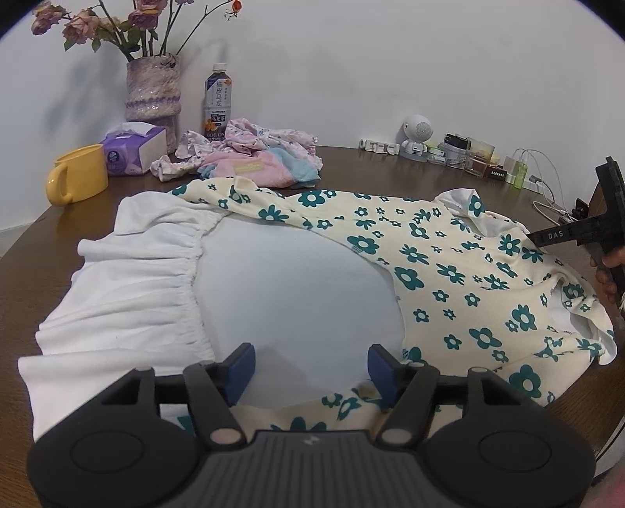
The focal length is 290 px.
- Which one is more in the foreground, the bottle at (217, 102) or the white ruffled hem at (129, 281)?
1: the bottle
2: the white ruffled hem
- 2
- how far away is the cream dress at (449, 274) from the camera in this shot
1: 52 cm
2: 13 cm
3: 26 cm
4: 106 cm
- 3
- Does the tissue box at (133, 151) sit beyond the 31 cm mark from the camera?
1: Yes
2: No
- 1
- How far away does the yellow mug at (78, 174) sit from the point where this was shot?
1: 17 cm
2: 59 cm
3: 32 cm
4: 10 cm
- 3
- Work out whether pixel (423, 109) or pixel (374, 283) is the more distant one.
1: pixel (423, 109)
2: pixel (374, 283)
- 1
